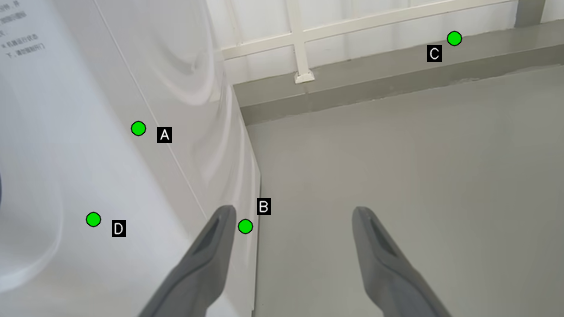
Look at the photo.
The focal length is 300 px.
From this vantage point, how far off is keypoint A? 26.2 cm
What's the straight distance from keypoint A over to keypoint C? 134.4 cm
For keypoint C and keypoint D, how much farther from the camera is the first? 93.4 cm
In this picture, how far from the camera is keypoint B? 54.9 cm
